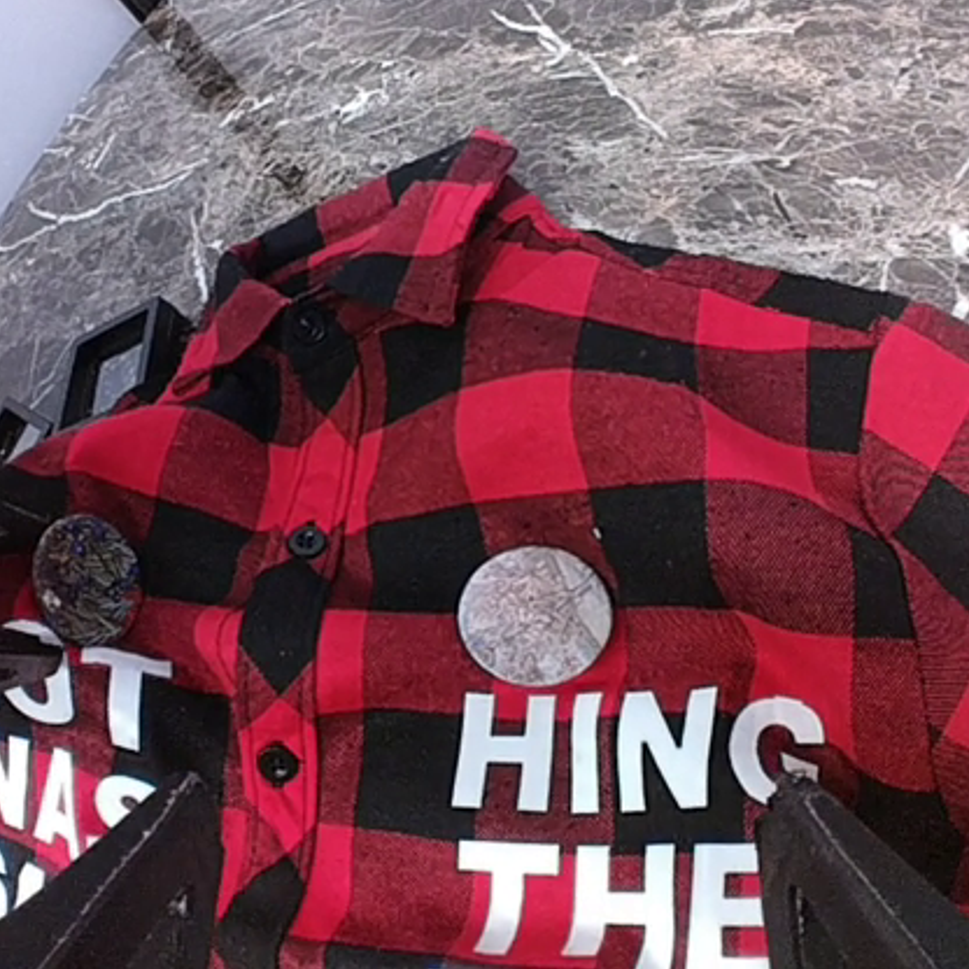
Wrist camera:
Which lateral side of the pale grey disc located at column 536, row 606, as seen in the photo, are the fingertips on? left
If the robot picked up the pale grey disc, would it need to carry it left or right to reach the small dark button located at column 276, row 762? left
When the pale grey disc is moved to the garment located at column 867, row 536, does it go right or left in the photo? right
